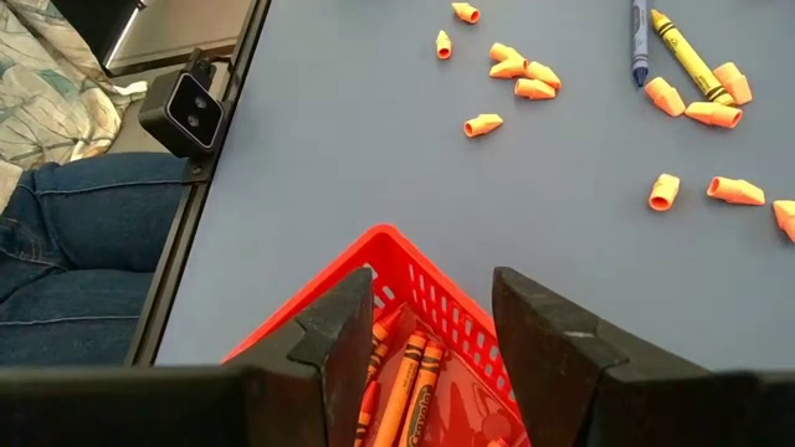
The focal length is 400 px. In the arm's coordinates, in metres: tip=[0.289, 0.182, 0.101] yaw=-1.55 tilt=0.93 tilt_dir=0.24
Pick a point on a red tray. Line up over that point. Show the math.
Red tray: pixel (429, 304)
Spot straight below the gripper: (472, 353)
Offset right in the image ≈ -0.018 m
Offset up in the image ≈ 0.023 m
Image right, in the arm's axes = (cos(yaw), sin(yaw)) = (cos(-1.55), sin(-1.55)) = (0.021, -1.000)
Image up, in the arm's axes = (-sin(yaw), cos(yaw)) = (1.000, 0.021)
Move = offset right × image right + offset up × image up = -0.018 × (0.021, -1.000) + 0.023 × (1.000, 0.021) = (0.023, 0.018) m
Target = tip + move = (0.289, 0.182) + (0.023, 0.018) = (0.312, 0.200) m
Length of the move = √(0.023² + 0.018²) = 0.029 m
Lined up to begin with (within 0.02 m)? 0.029 ≥ 0.02, so no
